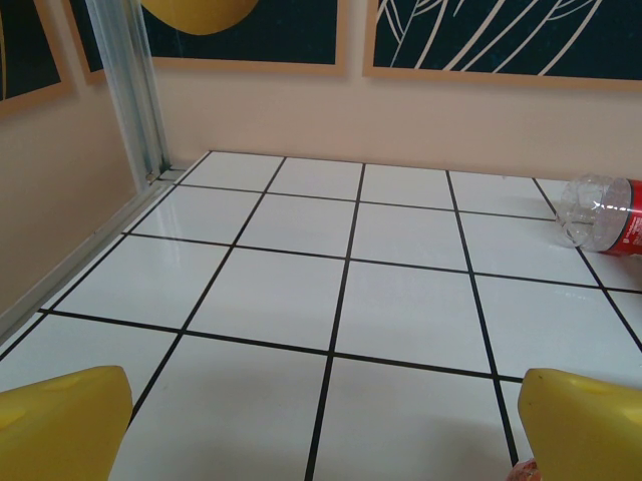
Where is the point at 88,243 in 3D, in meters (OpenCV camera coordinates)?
(-0.213, 0.000, 0.365)

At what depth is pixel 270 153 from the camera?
0.507 meters

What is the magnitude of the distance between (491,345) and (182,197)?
1.045 ft

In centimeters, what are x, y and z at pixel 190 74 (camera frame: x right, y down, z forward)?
(-15.3, -19.9, 46.7)

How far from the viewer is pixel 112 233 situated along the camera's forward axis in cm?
37.5

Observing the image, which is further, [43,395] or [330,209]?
[330,209]

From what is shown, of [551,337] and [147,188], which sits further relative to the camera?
[147,188]

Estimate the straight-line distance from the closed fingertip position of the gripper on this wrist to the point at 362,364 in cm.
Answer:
15.6

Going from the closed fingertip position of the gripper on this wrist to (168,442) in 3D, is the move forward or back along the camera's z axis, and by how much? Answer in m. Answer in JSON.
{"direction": "forward", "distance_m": 0.106}

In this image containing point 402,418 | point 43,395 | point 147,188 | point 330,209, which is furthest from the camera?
point 147,188

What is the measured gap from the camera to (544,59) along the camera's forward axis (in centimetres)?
40.4

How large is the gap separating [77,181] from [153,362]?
255 millimetres

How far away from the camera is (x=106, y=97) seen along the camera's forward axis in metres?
0.439

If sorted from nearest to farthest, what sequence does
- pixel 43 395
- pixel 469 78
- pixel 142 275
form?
1. pixel 43 395
2. pixel 142 275
3. pixel 469 78

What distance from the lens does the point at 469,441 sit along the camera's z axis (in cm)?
20.3

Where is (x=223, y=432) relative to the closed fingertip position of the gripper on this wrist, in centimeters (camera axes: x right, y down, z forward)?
(-5.1, 6.4, 11.1)

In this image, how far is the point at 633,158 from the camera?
44.3cm

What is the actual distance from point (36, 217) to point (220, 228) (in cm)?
16.2

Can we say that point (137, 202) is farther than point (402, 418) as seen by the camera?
Yes

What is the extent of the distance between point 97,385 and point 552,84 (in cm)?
48.6

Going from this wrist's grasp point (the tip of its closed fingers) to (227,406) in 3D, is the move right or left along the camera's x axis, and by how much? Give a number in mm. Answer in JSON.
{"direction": "left", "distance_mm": 52}

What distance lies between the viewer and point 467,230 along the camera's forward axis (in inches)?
14.54

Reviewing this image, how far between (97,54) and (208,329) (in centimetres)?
34.4

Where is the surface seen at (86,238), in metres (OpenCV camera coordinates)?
(-0.241, -0.004, 0.408)

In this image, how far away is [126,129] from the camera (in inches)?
18.55

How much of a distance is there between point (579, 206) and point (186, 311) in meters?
0.328

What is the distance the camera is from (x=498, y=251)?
1.124ft
